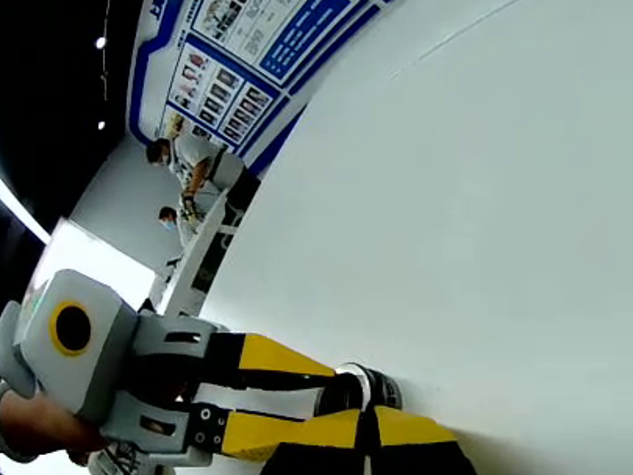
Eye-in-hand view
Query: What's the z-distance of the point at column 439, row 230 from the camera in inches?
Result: Around 6.6 inches
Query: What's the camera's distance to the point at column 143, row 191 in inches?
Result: Around 159.2 inches
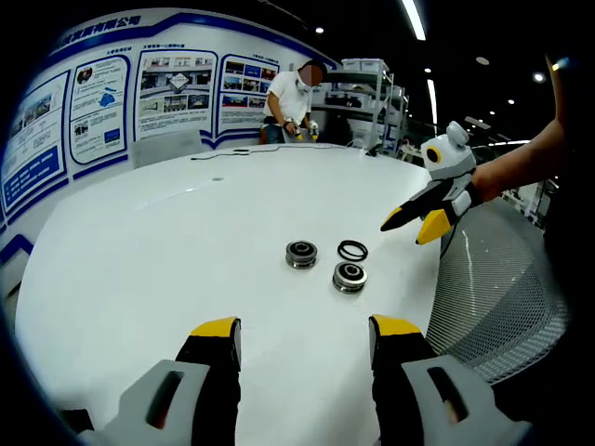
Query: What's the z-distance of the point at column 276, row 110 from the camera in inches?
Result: Around 54.4 inches
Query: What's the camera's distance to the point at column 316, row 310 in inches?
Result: Around 7.8 inches
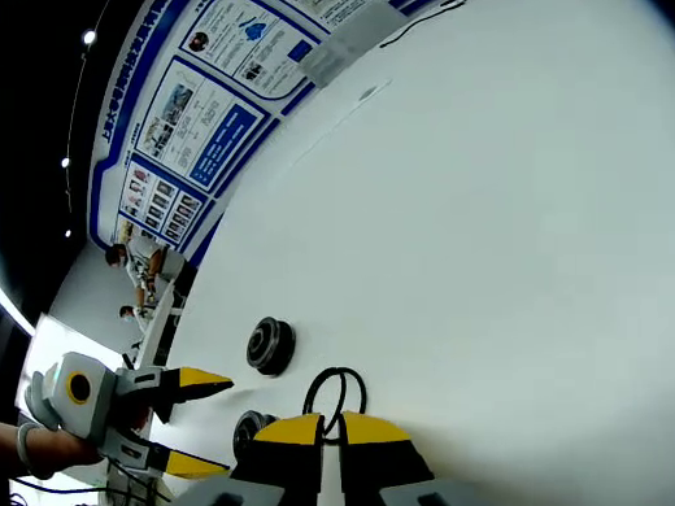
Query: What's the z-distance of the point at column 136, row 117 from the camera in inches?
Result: Around 75.8 inches
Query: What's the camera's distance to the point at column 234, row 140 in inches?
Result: Around 89.1 inches
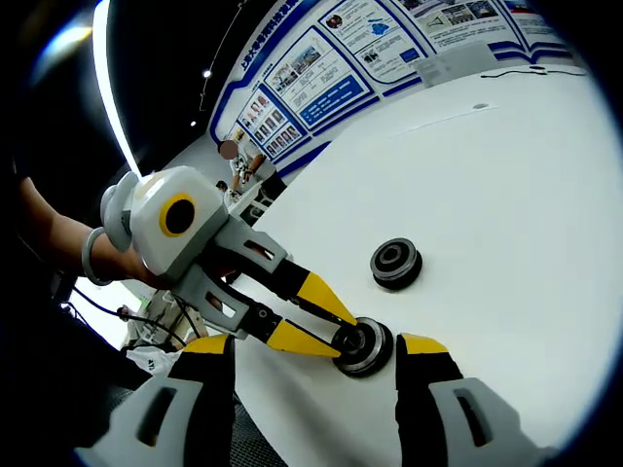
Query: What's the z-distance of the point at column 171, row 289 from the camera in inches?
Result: Around 4.9 inches
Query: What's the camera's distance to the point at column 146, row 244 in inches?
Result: Around 3.7 inches
